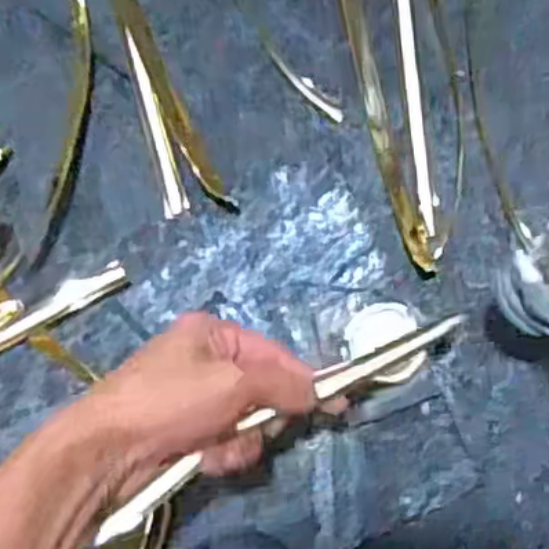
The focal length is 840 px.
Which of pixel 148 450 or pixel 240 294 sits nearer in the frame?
pixel 148 450

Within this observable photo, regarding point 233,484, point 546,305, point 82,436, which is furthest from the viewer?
point 233,484

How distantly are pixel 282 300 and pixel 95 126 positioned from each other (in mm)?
170

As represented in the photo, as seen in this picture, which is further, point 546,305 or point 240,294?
point 240,294

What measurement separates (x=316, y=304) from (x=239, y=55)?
0.182m

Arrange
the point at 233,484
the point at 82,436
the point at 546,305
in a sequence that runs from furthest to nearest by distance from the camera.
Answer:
the point at 233,484 → the point at 546,305 → the point at 82,436

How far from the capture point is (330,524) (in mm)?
528

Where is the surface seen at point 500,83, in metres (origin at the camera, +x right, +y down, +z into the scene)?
(0.160, -0.135, 0.591)

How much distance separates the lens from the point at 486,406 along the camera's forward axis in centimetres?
53.5

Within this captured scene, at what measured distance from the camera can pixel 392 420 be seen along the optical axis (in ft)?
1.746

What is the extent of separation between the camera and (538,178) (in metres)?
0.563

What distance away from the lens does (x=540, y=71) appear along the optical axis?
0.576 metres

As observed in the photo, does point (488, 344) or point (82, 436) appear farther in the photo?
point (488, 344)

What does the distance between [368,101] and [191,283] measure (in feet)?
0.564

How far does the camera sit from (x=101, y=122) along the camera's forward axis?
1.912 ft

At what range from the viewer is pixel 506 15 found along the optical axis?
59.3 centimetres

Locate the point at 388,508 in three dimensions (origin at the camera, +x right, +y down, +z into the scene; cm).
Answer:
(7.3, 15.1, 52.7)

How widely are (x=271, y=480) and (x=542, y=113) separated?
31.0 centimetres

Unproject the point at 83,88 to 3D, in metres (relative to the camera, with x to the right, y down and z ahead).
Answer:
(-0.124, -0.121, 0.591)

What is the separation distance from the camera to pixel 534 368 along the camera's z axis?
53.3 cm

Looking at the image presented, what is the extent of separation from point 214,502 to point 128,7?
0.331 meters

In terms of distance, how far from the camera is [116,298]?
544 mm

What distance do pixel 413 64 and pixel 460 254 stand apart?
0.133 meters
